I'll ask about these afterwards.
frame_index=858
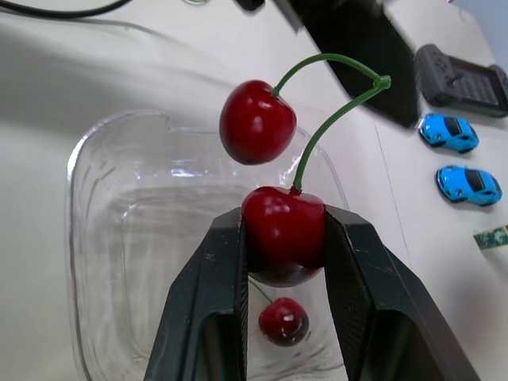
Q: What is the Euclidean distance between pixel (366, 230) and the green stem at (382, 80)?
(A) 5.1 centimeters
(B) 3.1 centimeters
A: A
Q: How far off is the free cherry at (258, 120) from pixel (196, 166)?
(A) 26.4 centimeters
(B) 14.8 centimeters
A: B
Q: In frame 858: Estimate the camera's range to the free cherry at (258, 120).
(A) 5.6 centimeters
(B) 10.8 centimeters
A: B
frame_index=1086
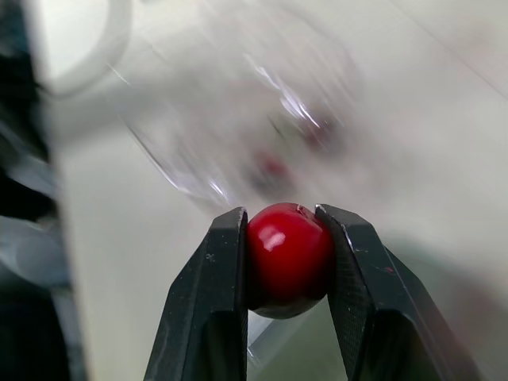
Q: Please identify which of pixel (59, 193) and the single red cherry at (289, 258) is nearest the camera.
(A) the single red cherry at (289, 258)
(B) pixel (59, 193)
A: A
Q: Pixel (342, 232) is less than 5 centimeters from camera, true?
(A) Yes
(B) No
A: B
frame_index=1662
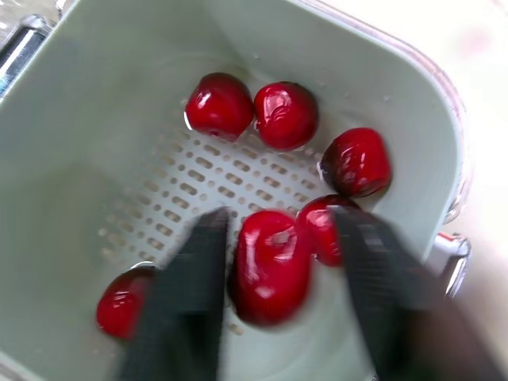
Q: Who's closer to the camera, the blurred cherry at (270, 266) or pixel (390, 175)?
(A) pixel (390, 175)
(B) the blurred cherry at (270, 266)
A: B
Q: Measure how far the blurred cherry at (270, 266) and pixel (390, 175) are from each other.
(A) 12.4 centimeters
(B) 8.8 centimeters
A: B
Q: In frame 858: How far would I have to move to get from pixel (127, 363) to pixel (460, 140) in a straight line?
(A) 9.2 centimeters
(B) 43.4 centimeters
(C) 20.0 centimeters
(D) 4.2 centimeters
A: B
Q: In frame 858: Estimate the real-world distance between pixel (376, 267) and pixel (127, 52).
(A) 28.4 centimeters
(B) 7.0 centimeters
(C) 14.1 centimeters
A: A
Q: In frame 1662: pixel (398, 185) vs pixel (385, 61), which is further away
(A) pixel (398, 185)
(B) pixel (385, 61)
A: A
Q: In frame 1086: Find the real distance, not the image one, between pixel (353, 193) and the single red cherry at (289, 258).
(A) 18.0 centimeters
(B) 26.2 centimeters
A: A
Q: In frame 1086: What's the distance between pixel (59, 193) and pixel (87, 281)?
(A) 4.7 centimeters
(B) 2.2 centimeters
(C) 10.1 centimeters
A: C
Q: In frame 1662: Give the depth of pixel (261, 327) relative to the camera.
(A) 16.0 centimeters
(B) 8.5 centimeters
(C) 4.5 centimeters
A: B
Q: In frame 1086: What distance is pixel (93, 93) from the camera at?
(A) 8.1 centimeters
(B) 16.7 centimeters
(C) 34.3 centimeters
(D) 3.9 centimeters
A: C
